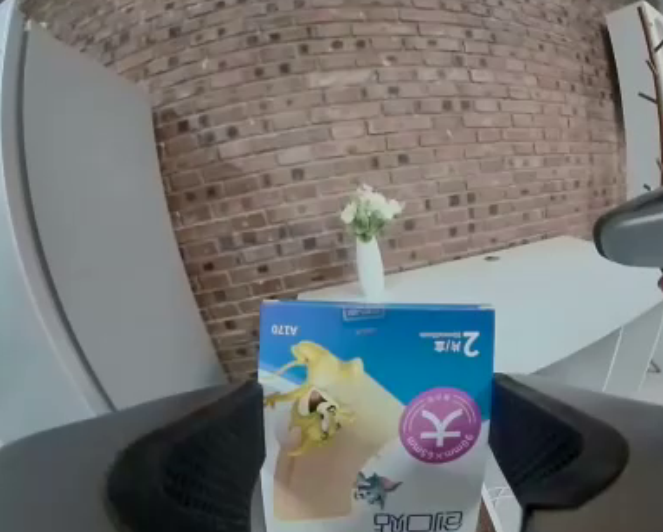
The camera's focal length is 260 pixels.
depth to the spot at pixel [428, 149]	85cm
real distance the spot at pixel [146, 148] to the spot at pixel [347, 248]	73cm
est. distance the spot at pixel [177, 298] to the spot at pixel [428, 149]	97cm
